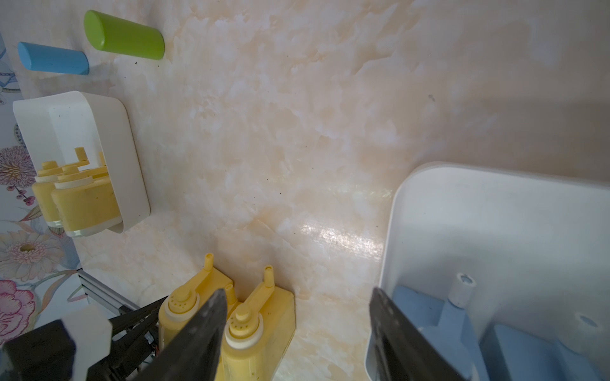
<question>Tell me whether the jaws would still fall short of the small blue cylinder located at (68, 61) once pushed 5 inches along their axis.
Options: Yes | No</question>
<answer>Yes</answer>
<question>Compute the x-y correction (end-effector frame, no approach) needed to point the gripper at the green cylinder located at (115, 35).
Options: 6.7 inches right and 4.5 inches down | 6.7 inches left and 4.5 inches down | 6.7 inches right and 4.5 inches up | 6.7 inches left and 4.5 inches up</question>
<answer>6.7 inches left and 4.5 inches up</answer>
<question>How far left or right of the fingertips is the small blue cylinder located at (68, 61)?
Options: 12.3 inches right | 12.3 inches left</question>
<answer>12.3 inches left</answer>
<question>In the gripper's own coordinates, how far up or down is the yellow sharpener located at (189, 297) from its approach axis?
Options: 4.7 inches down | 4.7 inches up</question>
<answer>4.7 inches down</answer>
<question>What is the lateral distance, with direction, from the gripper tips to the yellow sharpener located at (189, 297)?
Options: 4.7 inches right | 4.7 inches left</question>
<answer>4.7 inches left</answer>
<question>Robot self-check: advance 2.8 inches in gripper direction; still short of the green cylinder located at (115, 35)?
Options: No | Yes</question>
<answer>Yes</answer>
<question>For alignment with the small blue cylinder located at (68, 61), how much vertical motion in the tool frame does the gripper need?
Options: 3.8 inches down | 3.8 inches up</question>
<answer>3.8 inches up</answer>
